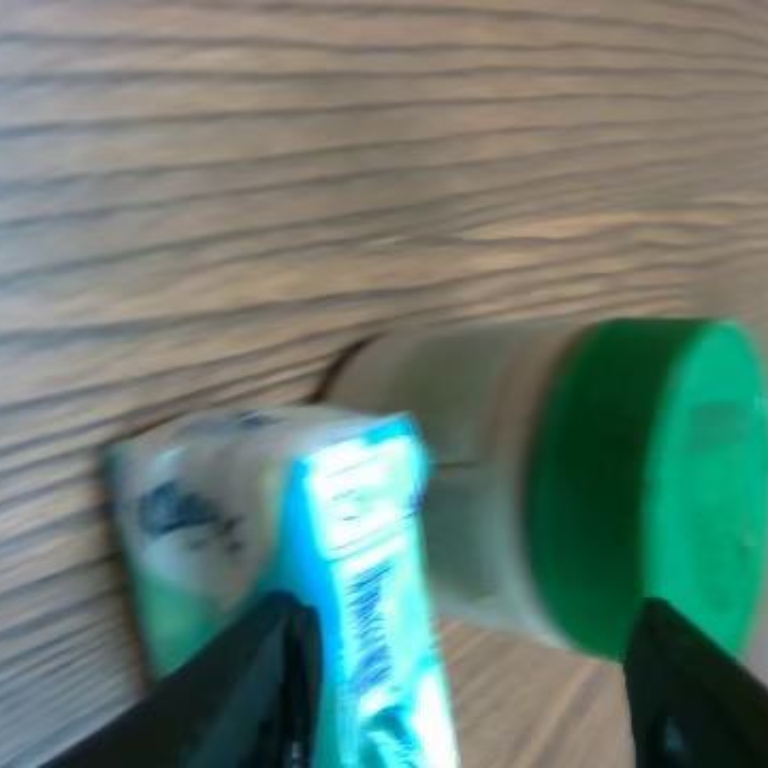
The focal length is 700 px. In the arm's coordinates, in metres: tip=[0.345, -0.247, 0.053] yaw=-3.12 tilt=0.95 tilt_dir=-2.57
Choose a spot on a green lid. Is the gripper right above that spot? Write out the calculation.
Green lid: pixel (656, 438)
Spot straight below the gripper: (392, 609)
Offset right in the image ≈ 0.029 m
Offset up in the image ≈ 0.025 m
Image right, in the arm's axes = (cos(yaw), sin(yaw)) = (cos(-3.12), sin(-3.12)) = (-1.000, -0.022)
Image up, in the arm's axes = (-sin(yaw), cos(yaw)) = (0.022, -1.000)
Move = offset right · image right + offset up · image up = 0.029 · (-1.000, -0.022) + 0.025 · (0.022, -1.000) = (-0.028, -0.026) m
New position = tip + move = (0.345, -0.247) + (-0.028, -0.026) = (0.317, -0.273) m
Length of the move = √((-0.028)² + (-0.026)²) = 0.038 m
Lined up (within 0.02 m)? 0.038 ≥ 0.02, so no
